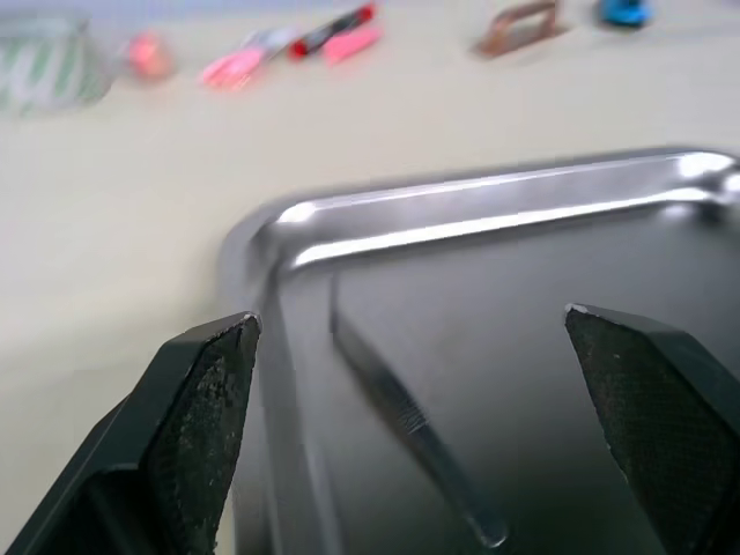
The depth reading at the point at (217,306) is 205 millimetres.
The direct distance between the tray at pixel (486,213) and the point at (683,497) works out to 200 millimetres.
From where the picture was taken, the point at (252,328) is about 98 millimetres away.
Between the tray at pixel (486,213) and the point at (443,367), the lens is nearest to the point at (443,367).
